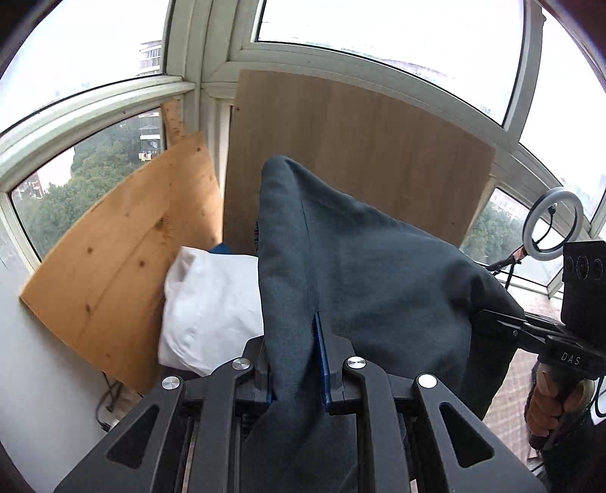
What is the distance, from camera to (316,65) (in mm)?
327

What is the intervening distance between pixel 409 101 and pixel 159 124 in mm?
465

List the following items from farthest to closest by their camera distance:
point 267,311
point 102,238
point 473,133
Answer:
point 473,133
point 102,238
point 267,311

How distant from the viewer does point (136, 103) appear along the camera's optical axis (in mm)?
219

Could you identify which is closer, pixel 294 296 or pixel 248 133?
pixel 294 296

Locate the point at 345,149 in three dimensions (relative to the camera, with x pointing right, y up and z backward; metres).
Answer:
(0.088, 0.201, -0.400)

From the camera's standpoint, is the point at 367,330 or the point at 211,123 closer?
the point at 367,330

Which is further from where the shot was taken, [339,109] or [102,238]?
[339,109]

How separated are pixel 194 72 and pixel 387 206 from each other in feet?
1.583

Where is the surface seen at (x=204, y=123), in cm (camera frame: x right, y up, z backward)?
(-20.2, 28.3, -41.2)

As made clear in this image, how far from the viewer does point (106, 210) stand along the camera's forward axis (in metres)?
0.229

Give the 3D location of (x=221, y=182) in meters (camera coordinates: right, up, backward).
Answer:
(-0.188, 0.178, -0.521)

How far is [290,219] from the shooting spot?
0.129 metres

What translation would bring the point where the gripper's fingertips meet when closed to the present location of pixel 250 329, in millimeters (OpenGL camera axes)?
(-61, -57, -152)

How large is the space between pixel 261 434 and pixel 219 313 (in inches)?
9.12

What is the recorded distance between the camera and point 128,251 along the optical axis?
27.2 cm

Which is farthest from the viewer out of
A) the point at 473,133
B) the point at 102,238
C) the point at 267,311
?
the point at 473,133

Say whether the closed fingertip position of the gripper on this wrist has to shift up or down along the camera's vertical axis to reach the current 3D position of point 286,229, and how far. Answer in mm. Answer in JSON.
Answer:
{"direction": "up", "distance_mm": 49}

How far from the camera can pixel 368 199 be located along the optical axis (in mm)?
450

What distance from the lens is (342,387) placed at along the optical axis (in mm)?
71

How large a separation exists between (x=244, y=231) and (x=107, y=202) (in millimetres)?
334

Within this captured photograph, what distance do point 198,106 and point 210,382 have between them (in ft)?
1.618

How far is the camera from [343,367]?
7.7cm

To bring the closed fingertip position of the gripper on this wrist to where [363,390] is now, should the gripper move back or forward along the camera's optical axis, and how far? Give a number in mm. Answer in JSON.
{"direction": "back", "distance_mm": 67}

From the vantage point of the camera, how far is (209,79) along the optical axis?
0.341 meters

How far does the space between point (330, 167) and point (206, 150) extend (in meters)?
0.266

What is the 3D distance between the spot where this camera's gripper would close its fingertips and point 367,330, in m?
0.049
